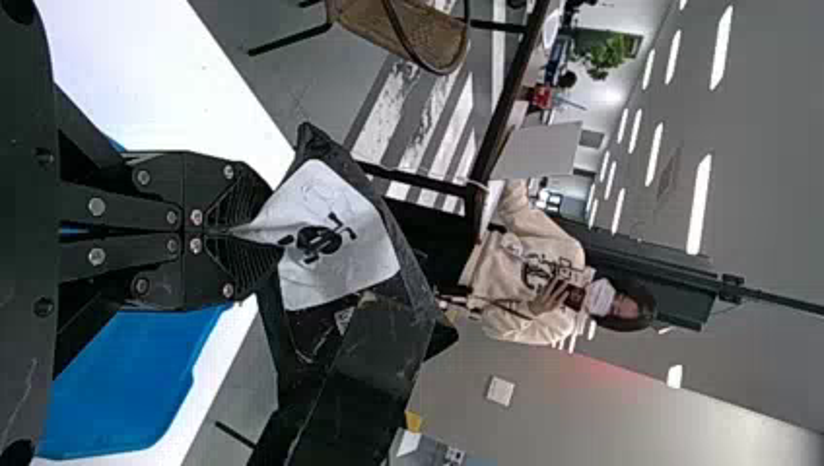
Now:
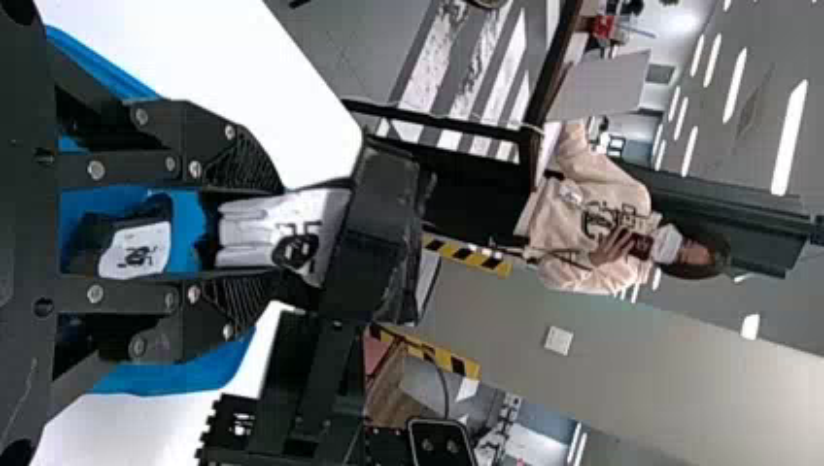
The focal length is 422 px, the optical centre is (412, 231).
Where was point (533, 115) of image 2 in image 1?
[479, 171]
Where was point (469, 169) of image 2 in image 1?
[415, 217]
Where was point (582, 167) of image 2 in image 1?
[522, 223]
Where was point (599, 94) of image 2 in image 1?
[538, 157]
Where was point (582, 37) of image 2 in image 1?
[522, 105]
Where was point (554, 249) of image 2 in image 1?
[496, 298]
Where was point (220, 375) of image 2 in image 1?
[147, 432]
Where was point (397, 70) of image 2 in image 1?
[351, 120]
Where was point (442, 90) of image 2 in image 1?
[392, 142]
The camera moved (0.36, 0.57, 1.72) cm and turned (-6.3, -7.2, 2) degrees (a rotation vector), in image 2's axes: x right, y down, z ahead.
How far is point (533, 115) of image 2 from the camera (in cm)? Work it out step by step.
Same point in image 1: (479, 171)
Lens distortion: small
Corrected for the turn = (479, 171) rotated by (6.3, 7.2, -2) degrees = (534, 117)
Disparity in y = 117 - 115 = 2 px, too small to triangulate
Depth by eye: about 125.5 cm
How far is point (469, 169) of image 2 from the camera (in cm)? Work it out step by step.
Same point in image 1: (415, 217)
Lens distortion: small
Corrected for the turn = (415, 217) rotated by (6.3, 7.2, -2) degrees = (467, 169)
Disparity in x = 467 - 469 = -2 px, too small to triangulate
Depth by eye: about 179.0 cm
